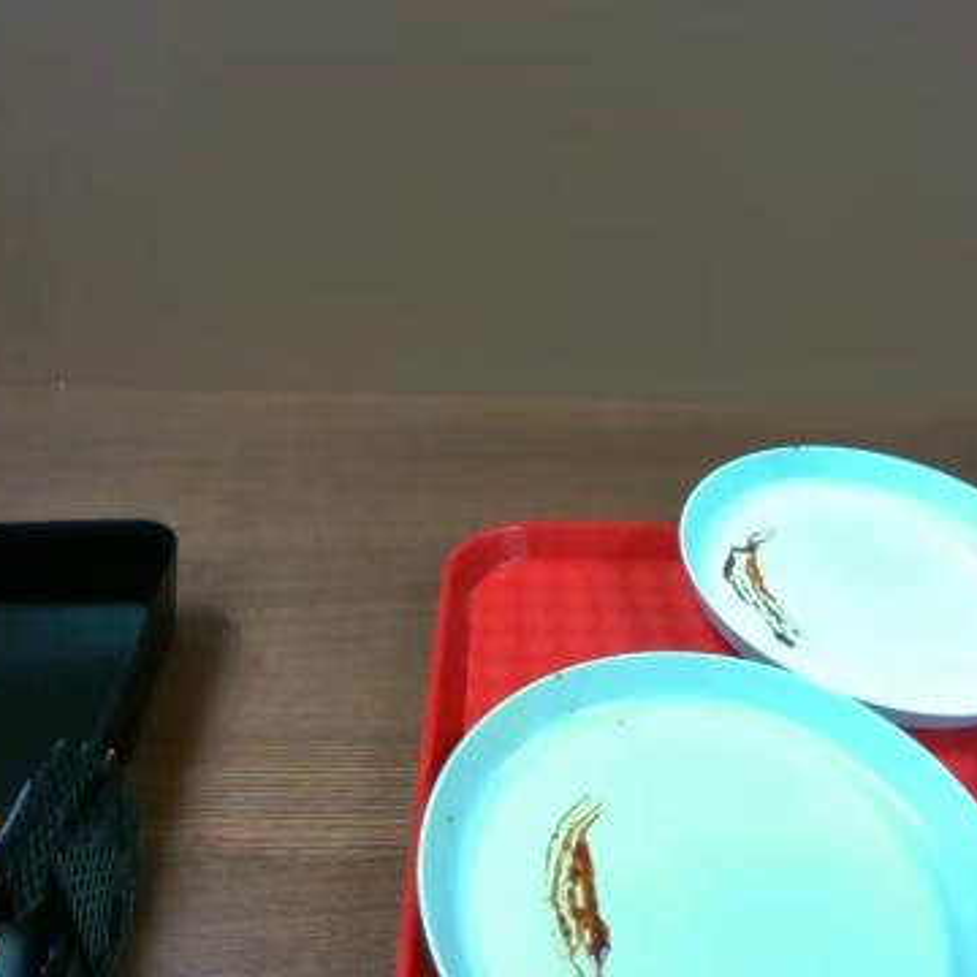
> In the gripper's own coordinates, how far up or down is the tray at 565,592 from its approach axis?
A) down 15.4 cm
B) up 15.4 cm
A
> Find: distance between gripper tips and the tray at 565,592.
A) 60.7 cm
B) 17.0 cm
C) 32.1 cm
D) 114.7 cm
C
